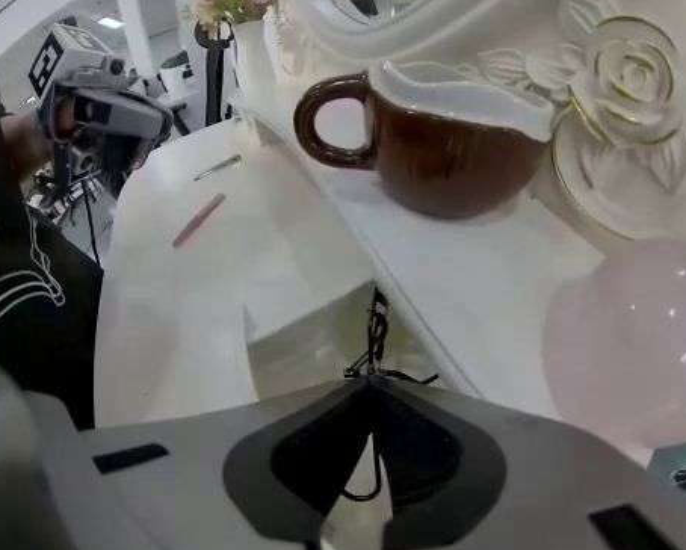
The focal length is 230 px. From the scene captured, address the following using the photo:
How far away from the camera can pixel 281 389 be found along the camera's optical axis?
161mm

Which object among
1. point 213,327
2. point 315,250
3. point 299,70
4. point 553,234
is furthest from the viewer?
point 299,70

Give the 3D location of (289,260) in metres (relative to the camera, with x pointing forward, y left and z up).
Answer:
(0.236, 0.056, 0.015)

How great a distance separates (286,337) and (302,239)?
0.143 meters

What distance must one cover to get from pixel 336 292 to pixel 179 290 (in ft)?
0.643

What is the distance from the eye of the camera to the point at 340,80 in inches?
3.59

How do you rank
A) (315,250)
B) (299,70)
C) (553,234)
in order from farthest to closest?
(299,70)
(315,250)
(553,234)

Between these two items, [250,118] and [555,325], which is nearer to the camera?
[555,325]

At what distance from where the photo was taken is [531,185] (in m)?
0.119

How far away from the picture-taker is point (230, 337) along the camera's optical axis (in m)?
0.191

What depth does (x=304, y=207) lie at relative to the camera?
0.282m

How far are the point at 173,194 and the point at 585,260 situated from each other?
512 mm

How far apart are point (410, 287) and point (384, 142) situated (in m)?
0.070

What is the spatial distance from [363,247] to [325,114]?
0.744 feet

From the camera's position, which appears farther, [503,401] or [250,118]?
[250,118]

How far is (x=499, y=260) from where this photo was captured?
0.324ft

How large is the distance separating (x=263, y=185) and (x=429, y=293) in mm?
310

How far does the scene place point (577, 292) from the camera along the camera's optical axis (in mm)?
80

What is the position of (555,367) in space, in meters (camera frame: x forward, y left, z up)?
(0.067, -0.086, -0.039)

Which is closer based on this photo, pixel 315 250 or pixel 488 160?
pixel 488 160

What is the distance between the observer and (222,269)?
235mm

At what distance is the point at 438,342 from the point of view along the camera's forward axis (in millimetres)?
82

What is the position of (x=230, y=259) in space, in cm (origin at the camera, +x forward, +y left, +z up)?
(24.2, 12.4, 1.7)
